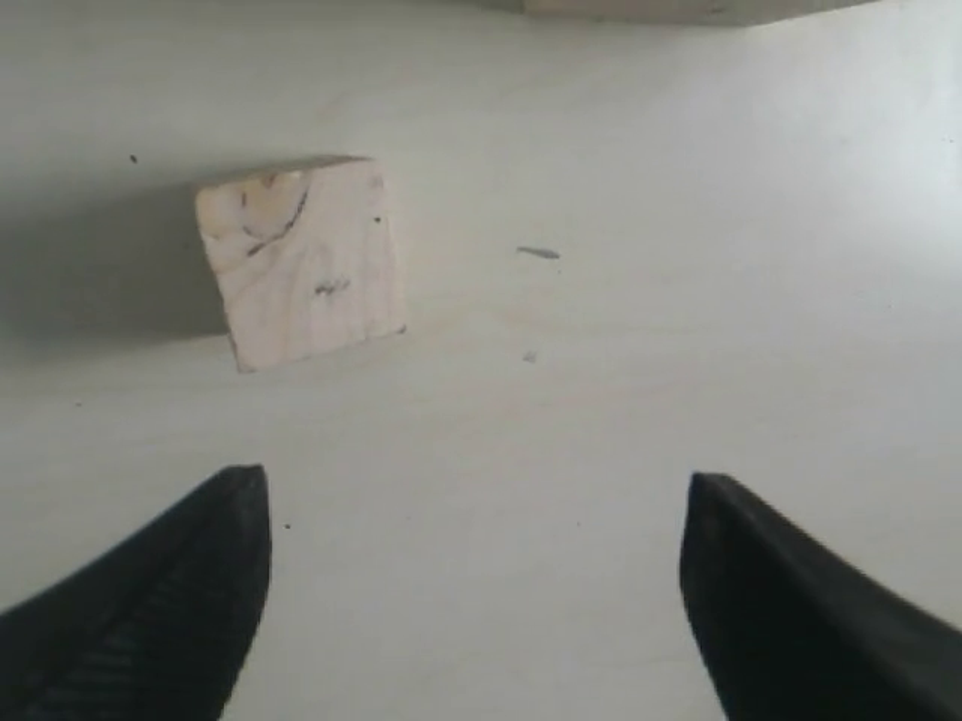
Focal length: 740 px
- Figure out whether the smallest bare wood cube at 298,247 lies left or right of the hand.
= left
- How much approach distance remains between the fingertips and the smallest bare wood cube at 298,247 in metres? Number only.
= 0.053
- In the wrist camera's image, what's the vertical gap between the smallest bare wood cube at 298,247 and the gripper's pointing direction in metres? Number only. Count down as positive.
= -0.033
